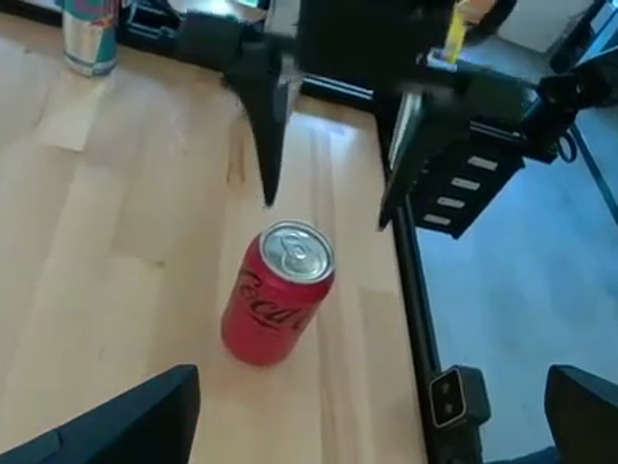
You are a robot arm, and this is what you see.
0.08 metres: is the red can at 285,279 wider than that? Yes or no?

No.

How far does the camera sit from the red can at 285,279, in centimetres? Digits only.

34.4

